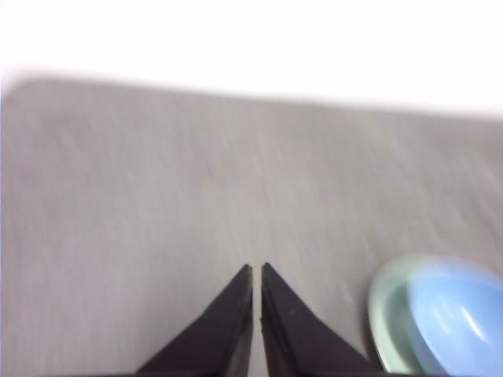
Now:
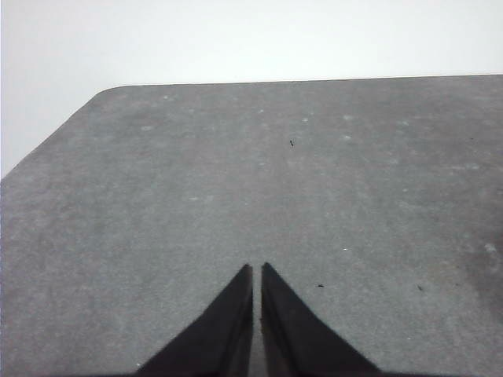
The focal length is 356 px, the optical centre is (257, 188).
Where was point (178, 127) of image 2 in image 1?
[100, 140]
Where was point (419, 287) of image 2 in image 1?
hidden
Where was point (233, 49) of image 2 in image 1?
[162, 55]
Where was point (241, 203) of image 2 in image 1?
[157, 235]
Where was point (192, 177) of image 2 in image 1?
[112, 203]
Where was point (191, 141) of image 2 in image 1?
[113, 159]
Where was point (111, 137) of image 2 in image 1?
[30, 147]
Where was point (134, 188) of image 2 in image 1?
[54, 214]
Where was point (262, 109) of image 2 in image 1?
[186, 125]
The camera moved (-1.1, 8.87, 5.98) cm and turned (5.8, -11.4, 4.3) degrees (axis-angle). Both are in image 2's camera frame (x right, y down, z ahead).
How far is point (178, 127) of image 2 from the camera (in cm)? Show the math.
Match in image 1: (100, 140)
Lens distortion: small
Corrected for the turn = (100, 140) rotated by (-5.8, 11.4, -4.3) degrees = (178, 187)
Parallax in y = 187 - 127 = 60 px
Pixels from centre = 187 - 188 = -1 px
Depth = (focal length * move down - pixels from centre * move ahead) / parallax = (356 * 8.87 - (-1) * 5.98) / 60 = (3157.72 - (-5.98)) / 60 = 3163.7 / 60 = 52.7 cm
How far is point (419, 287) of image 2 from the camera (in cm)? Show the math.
Match in image 1: hidden, so can't triangulate
Depth: about 26.5 cm
